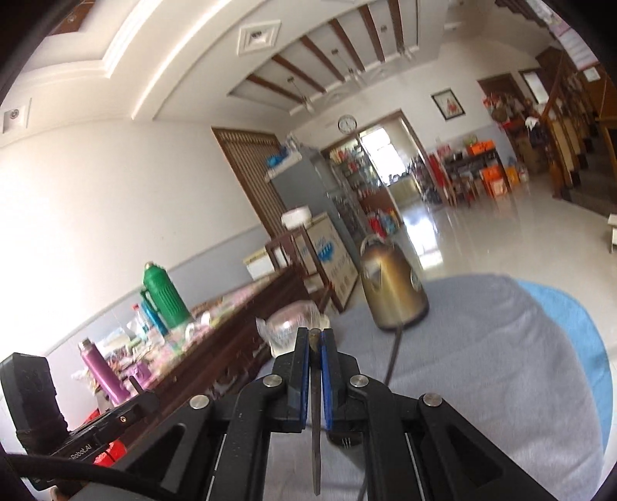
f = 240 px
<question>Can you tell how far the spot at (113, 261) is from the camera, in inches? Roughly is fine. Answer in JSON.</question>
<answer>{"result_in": 47}</answer>
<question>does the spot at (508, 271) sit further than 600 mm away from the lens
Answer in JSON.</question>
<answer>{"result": true}</answer>
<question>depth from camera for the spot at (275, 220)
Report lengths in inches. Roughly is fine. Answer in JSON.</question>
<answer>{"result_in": 116}</answer>
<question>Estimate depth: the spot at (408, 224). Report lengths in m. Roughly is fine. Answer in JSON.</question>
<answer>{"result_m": 4.03}</answer>
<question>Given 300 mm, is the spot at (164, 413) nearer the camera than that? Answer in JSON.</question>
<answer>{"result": false}</answer>
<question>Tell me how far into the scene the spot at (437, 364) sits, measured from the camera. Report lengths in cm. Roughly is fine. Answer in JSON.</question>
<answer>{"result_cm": 39}</answer>
